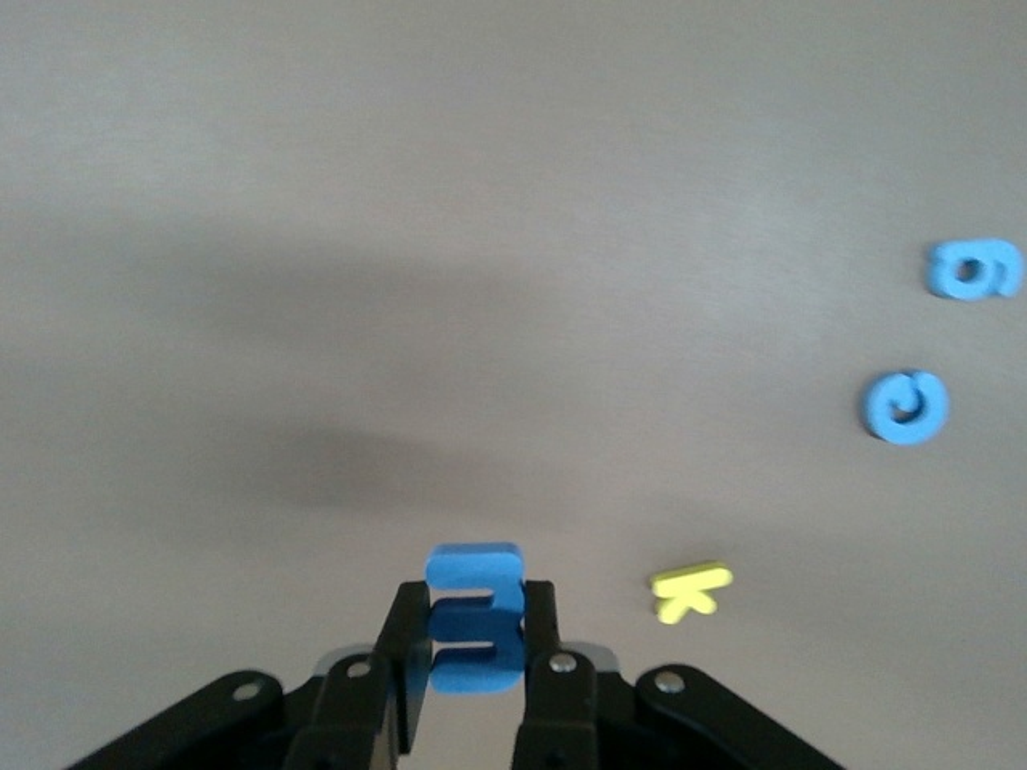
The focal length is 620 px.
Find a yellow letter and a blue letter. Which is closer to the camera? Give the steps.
Yellow letter: pixel (692, 589), depth ≈ 27.8 cm
Blue letter: pixel (475, 616), depth ≈ 14.3 cm
Compare the depths: 14.3 < 27.8
Answer: blue letter
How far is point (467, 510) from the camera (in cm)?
28.0
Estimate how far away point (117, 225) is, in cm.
25.9
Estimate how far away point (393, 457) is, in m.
0.276
